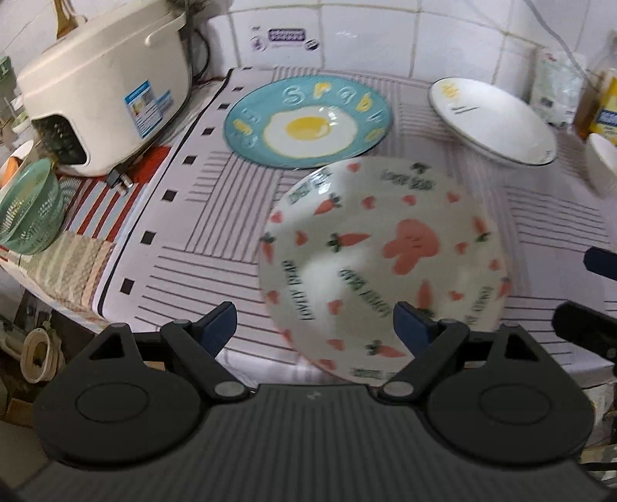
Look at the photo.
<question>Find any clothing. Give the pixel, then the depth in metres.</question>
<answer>This photo doesn't show any clothing.</answer>
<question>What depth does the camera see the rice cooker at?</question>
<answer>0.232 meters, roughly.</answer>
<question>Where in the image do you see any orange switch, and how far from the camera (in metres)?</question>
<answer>No orange switch in view, so I can't say.</answer>
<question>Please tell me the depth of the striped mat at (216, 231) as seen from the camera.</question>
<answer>About 0.266 meters from the camera.</answer>
